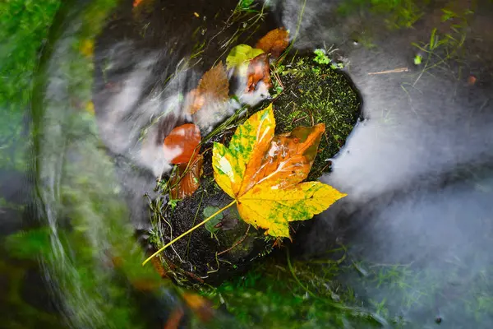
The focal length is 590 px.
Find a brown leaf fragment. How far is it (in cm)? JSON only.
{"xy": [210, 88], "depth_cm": 81.7}
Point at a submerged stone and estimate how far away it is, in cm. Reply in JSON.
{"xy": [230, 230], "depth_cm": 76.5}
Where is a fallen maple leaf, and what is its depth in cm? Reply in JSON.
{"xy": [271, 173], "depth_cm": 71.9}
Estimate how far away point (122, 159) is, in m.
0.824
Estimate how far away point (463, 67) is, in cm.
80.6
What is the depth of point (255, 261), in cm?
80.4
